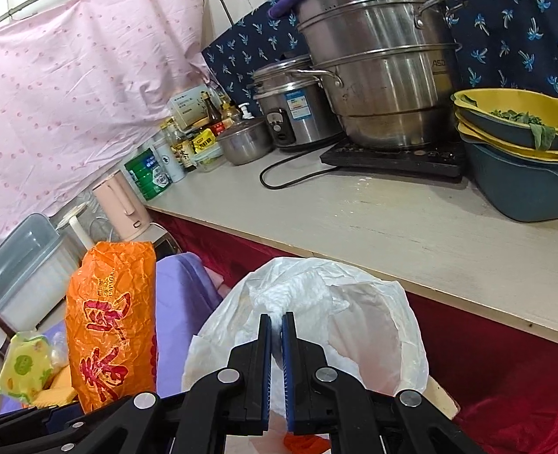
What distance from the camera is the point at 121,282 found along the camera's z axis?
0.146m

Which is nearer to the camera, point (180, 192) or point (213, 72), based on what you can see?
point (180, 192)

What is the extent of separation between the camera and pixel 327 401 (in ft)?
0.220

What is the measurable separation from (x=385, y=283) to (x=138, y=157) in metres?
0.994

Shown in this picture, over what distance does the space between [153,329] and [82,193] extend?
103.9 centimetres

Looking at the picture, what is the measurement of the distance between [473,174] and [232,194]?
521 millimetres

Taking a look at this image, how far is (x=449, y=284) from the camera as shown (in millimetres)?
229

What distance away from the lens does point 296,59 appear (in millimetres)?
611

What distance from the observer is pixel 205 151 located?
3.147 feet

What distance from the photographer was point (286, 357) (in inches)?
3.44

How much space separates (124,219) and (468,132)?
0.974 metres

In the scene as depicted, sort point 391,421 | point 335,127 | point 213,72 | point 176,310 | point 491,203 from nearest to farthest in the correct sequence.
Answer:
point 391,421 → point 491,203 → point 176,310 → point 335,127 → point 213,72

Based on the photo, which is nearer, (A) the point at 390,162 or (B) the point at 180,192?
(A) the point at 390,162

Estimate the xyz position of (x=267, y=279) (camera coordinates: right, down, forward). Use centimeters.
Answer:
(-1.5, 6.6, 33.8)

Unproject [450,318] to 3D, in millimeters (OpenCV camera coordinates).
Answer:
(190, 96, 242)

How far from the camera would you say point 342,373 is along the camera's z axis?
75 millimetres

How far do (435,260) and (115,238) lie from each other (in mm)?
1014

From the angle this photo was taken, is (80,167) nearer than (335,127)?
No

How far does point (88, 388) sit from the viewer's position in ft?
0.360

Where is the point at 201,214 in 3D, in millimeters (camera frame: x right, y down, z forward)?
(-182, -31, 622)

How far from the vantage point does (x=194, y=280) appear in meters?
0.545

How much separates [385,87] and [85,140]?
3.463 feet

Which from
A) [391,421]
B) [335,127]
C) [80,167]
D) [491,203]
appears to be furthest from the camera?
[80,167]
